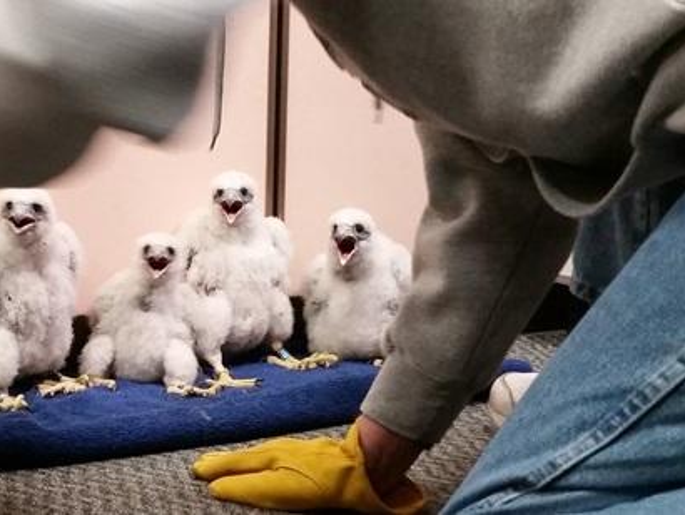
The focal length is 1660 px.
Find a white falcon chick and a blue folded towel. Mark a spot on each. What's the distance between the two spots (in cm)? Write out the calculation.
White falcon chick: pixel (15, 298), depth ≈ 183.0 cm
Blue folded towel: pixel (141, 415), depth ≈ 171.6 cm
Gap in the image plane ≈ 18.2 cm
Depth gap = 183.0 - 171.6 = 11.4 cm
Distance = √(gap in the image plane² + depth gap²) = √(18.2² + 11.4²) = 21.5 cm
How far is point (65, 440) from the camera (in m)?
1.649
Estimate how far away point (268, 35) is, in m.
2.096
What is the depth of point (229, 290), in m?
1.982
